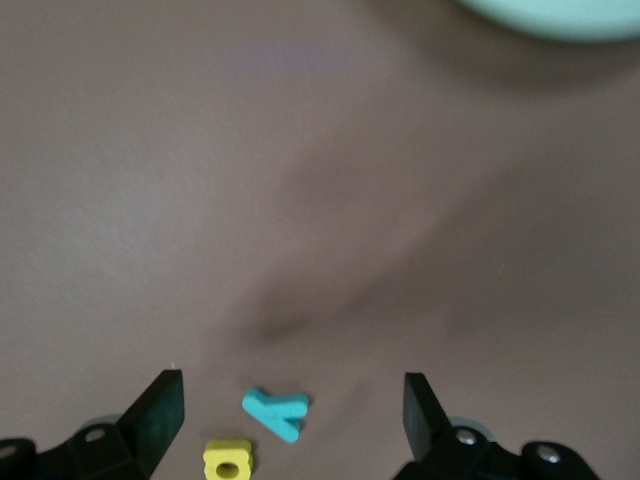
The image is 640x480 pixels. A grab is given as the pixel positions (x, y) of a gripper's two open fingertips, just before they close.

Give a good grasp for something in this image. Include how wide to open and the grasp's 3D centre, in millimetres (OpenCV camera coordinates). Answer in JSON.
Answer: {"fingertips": [[214, 397], [332, 422]], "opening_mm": 63, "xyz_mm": [-25, 88, 200]}

